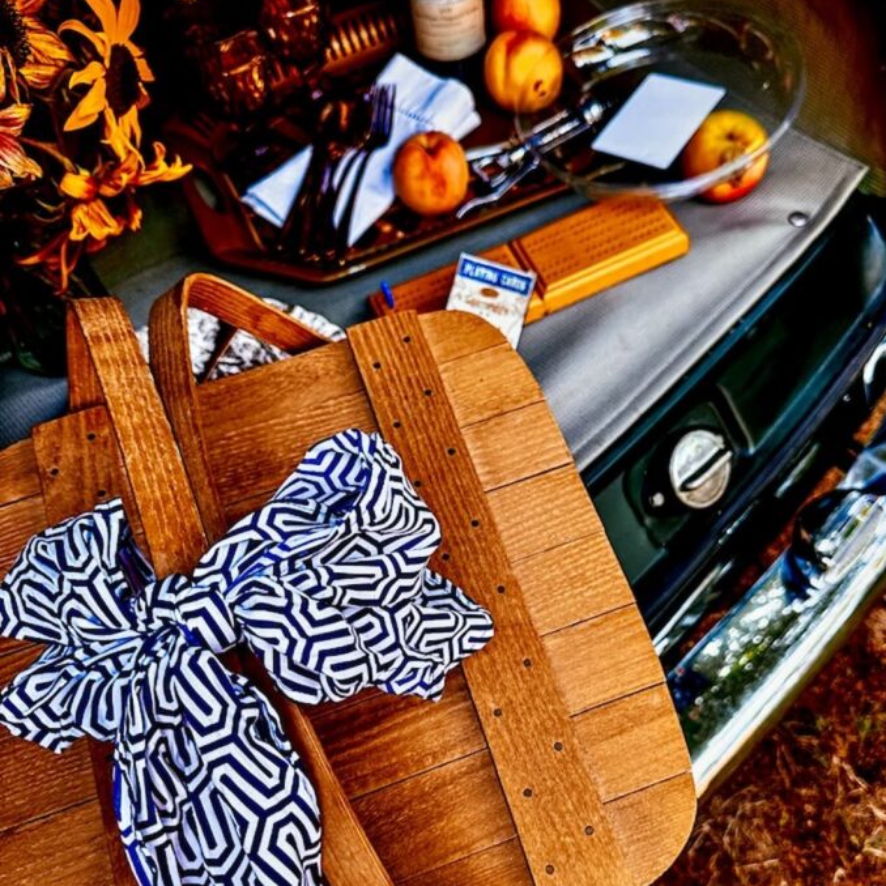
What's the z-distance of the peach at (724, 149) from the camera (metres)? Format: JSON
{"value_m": 1.184}
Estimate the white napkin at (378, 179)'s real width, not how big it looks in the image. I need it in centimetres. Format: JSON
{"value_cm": 10.0}
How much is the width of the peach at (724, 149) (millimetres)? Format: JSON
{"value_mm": 73}
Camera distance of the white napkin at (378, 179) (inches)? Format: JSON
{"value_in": 47.4}
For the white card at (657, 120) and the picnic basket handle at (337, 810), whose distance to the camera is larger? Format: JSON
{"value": "white card"}
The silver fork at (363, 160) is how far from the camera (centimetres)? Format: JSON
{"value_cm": 121.4}
